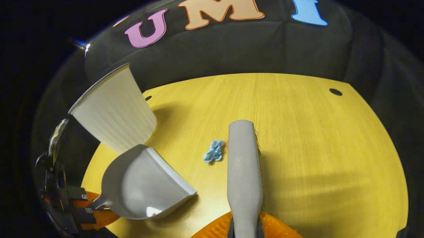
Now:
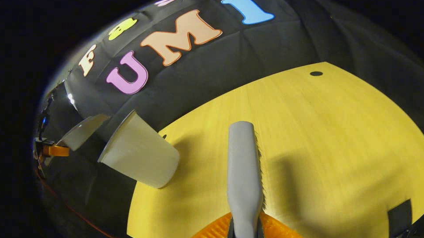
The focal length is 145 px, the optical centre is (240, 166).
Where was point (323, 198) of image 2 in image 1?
hidden
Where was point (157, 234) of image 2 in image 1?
hidden
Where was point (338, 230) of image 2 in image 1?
hidden
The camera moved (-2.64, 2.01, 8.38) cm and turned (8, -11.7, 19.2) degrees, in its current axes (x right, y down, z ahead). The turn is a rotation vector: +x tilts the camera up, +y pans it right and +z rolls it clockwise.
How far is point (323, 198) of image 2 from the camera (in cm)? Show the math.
Match in image 1: hidden, so can't triangulate
Depth by eye: about 21.4 cm
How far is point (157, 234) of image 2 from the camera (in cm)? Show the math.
Match in image 1: hidden, so can't triangulate
Depth by eye: about 32.8 cm
